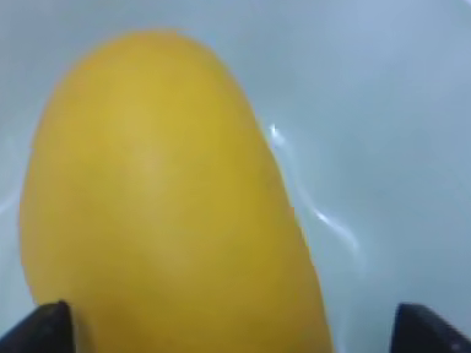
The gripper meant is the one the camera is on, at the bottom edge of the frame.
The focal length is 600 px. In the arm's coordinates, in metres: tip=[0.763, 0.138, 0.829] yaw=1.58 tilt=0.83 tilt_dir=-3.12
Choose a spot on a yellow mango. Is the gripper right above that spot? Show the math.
Yellow mango: pixel (174, 256)
Where the gripper would land: (227, 344)
Gap right in the picture ≈ -0.010 m
Gap up in the picture ≈ 0.013 m
Picture right, in the arm's axes = (cos(yaw), sin(yaw)) = (cos(1.58), sin(1.58)) = (-0.009, 1.000)
Picture up, in the arm's axes = (-sin(yaw), cos(yaw)) = (-1.000, -0.009)
Move = gap right × picture right + gap up × picture up = -0.010 × (-0.009, 1.000) + 0.013 × (-1.000, -0.009) = (-0.013, -0.010) m
Target = tip + move = (0.763, 0.138) + (-0.013, -0.010) = (0.750, 0.128) m
Distance to move = √((-0.013)² + (-0.010)²) = 0.016 m
Lined up (within 0.02 m)? 0.016 < 0.02, so yes
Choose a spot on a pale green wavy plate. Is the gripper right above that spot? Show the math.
Pale green wavy plate: pixel (436, 134)
Where the gripper would land: (227, 344)
Gap right in the picture ≈ 0.053 m
Gap up in the picture ≈ 0.056 m
Picture right, in the arm's axes = (cos(yaw), sin(yaw)) = (cos(1.58), sin(1.58)) = (-0.009, 1.000)
Picture up, in the arm's axes = (-sin(yaw), cos(yaw)) = (-1.000, -0.009)
Move = gap right × picture right + gap up × picture up = 0.053 × (-0.009, 1.000) + 0.056 × (-1.000, -0.009) = (-0.056, 0.052) m
Target = tip + move = (0.763, 0.138) + (-0.056, 0.052) = (0.707, 0.190) m
Distance to move = √((-0.056)² + 0.052²) = 0.076 m
Lined up (within 0.02 m)? 0.076 ≥ 0.02, so no
